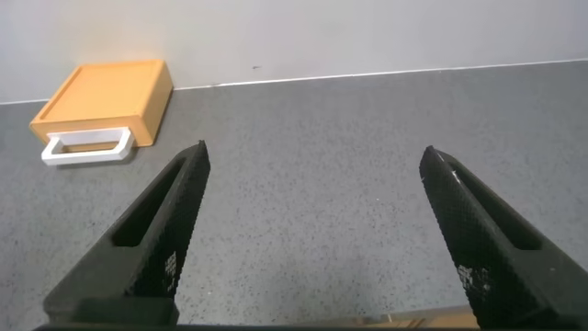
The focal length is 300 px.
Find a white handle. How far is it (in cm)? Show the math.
Location: (119, 134)
Opposite edges: (44, 149), (132, 142)
Apparent size = √((132 - 44)² + (149 - 142)²) = 88 px
Physical size ≈ 15.6 cm
Distance = focal length · physical size / apparent size = 300 · 15.6 / 88 = 53.2 cm
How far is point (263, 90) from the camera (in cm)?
71.4
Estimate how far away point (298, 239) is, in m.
0.432
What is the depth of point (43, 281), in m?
0.411
